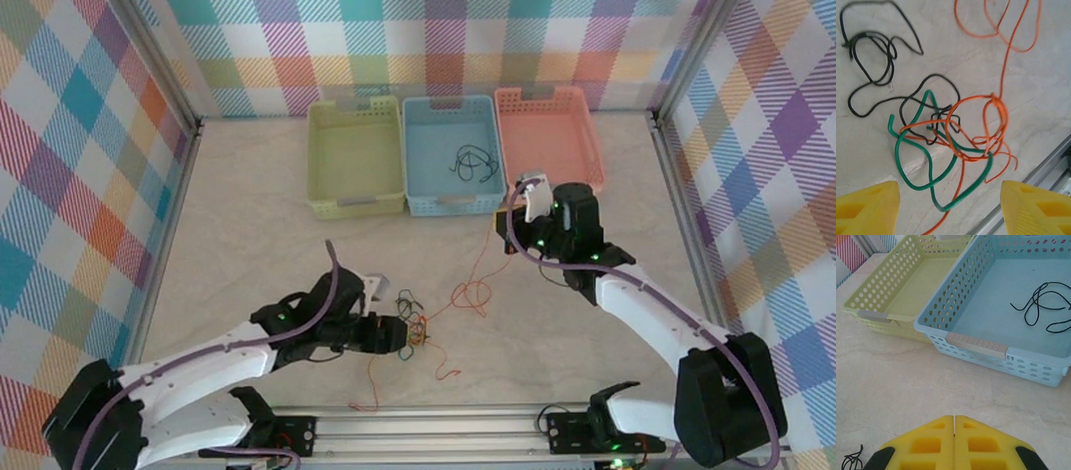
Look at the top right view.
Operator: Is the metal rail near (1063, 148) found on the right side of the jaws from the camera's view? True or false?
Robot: true
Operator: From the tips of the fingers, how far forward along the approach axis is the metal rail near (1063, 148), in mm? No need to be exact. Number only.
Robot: 191
